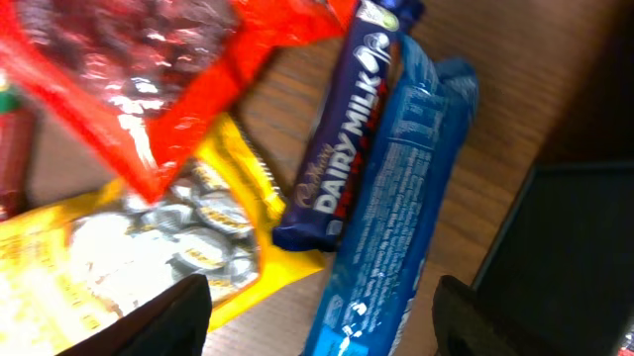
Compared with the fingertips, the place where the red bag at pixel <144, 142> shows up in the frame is higher.
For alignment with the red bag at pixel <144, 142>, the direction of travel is left.
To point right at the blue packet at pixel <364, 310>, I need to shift 0.021 metres to the right and 0.044 metres down.
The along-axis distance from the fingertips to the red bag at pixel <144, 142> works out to 0.062 metres.
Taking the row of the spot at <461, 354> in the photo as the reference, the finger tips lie above it.
